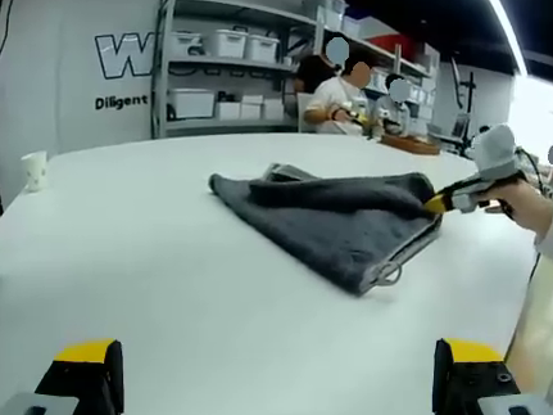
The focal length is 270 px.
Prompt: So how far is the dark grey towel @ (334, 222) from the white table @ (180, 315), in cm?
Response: 23.8 cm.

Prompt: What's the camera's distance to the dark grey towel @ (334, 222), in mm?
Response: 370 mm.

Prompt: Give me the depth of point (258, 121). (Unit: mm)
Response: 2680 mm.

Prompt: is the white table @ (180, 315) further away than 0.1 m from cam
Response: Yes.

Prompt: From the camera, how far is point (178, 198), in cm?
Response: 46.1 cm.

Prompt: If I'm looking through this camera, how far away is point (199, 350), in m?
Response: 0.183 m.

